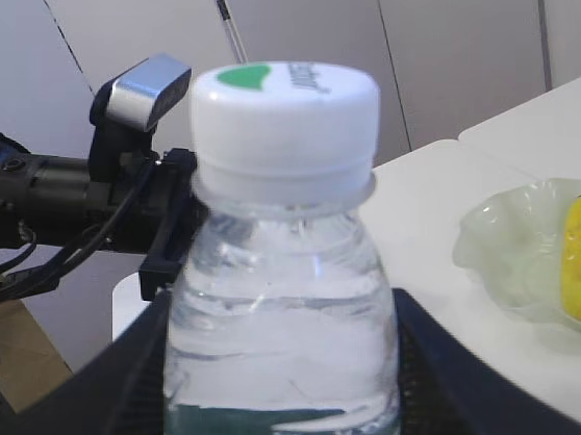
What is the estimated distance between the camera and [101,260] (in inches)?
54.15

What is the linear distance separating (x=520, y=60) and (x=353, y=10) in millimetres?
575

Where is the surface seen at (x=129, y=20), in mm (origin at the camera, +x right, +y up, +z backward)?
(-375, 460, -1176)

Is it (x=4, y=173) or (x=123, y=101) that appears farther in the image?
(x=4, y=173)

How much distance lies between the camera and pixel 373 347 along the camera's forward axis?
96mm

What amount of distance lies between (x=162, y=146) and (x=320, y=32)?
49.4cm

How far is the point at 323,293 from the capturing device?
0.308ft

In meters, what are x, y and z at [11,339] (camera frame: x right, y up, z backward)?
(-1.227, -0.538, -2.280)

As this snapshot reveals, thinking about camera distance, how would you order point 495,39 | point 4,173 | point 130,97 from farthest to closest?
point 495,39
point 4,173
point 130,97

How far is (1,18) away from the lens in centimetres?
113.1

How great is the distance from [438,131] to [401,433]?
1535 millimetres

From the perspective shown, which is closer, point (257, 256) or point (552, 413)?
point (552, 413)

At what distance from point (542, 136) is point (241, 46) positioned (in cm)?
72.9

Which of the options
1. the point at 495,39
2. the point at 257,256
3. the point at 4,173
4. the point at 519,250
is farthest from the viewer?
the point at 495,39

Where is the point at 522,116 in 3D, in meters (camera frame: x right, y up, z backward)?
(0.394, 0.173, -0.875)

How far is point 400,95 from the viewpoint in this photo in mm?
1455

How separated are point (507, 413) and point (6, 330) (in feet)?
8.838

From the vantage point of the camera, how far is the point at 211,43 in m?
1.211

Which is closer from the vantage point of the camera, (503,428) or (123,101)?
(503,428)

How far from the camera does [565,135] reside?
2.553ft

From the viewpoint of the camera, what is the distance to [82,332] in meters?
1.450

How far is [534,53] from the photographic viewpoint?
1.549 meters

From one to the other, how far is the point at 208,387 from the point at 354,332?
0.093ft
